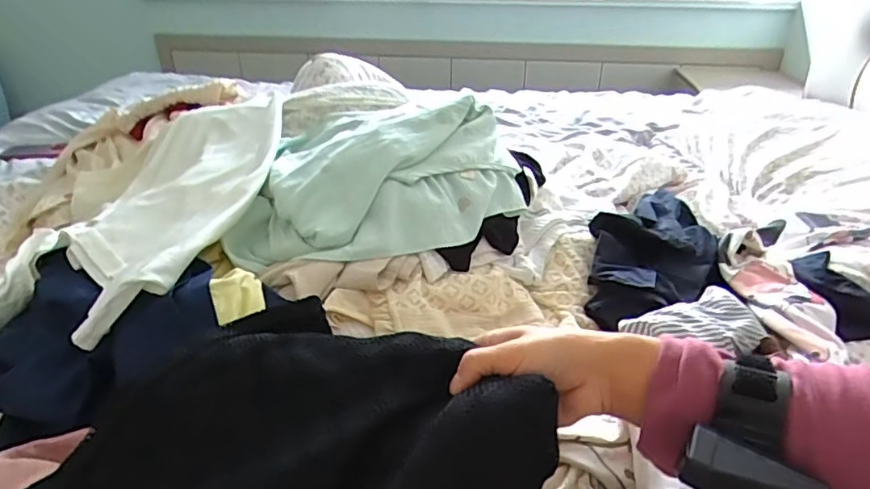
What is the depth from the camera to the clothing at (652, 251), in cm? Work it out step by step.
Opposite edges: (667, 191), (602, 329)
Actual span across the line of sight ≈ 20.3 cm
Span in pixels = √((667 - 602)² + (329 - 191)²) = 153 px
Focal length ≈ 560 px
Distance = focal length · actual span / span in pixels = 560 · 20.3 / 153 = 74.3 cm
